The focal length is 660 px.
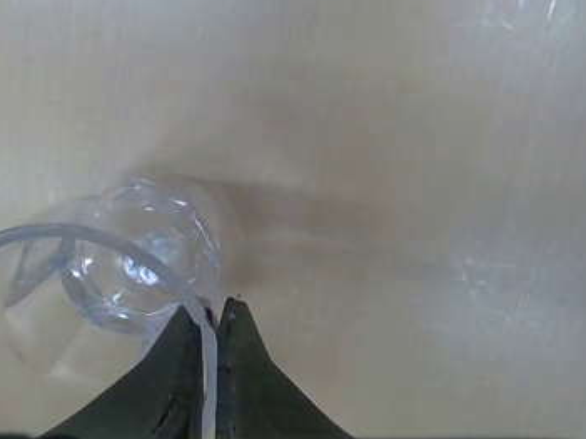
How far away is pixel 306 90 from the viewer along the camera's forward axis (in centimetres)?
18.8

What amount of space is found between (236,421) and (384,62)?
0.126 metres

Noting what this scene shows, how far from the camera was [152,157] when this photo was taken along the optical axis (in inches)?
7.91

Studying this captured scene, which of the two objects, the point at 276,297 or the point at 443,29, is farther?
the point at 276,297

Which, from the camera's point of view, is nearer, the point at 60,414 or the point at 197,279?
the point at 197,279

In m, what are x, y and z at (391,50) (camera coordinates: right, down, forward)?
(0.026, -0.045, 0.181)

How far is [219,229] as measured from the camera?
20.4 cm

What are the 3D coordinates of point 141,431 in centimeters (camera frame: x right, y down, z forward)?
(-1.8, 2.5, 7.6)

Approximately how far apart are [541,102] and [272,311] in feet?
0.322

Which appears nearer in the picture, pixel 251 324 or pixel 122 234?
pixel 251 324

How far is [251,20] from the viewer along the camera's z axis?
0.606 feet

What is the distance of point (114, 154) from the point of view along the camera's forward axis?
20.3cm

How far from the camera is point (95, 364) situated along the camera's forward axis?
0.222 metres

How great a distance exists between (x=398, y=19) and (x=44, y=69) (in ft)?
0.349

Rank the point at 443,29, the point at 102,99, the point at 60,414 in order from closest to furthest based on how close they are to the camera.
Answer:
the point at 443,29, the point at 102,99, the point at 60,414

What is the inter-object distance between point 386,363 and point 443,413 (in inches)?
0.96

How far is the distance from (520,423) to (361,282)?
66 mm

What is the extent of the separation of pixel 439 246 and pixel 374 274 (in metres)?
0.021

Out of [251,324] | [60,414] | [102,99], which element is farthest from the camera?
[60,414]

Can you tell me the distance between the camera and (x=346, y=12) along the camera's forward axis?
0.591 feet

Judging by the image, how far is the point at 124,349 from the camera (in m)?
0.218

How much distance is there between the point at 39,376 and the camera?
0.227m

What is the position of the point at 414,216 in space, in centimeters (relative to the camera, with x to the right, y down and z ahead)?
(3.5, -0.1, 19.4)
